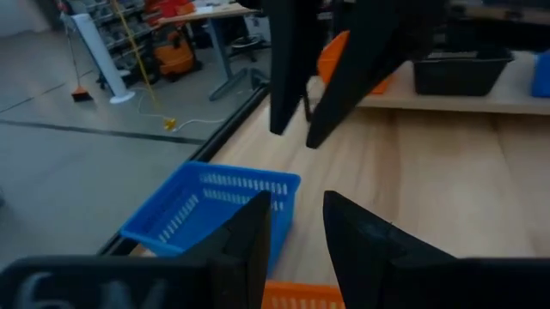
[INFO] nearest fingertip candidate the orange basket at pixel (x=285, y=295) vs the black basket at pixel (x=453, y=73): the orange basket
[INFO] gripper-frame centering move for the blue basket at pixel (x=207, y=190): left: 99 millimetres, down: 104 millimetres
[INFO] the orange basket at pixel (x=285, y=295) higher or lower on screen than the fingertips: lower
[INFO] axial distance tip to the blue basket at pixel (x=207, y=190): 219 millimetres
